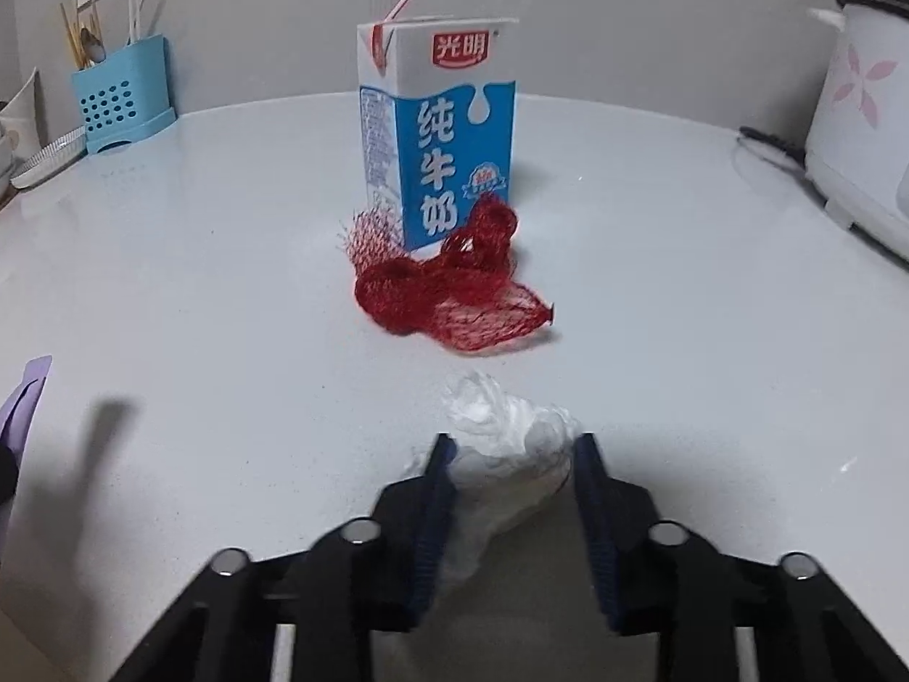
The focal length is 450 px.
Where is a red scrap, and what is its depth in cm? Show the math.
Pixel: (462, 296)
Edges: (354, 294), (513, 262)
Size in pixels = sqrt((513 - 354)**2 + (294 - 262)**2) = 162 px
Physical size ~ 6.5 cm
Distance = focal length * physical size / size in pixels = 450 * 6.5 / 162 = 18.1 cm
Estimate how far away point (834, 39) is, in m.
0.333
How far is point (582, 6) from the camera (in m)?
0.365
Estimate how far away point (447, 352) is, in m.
0.166
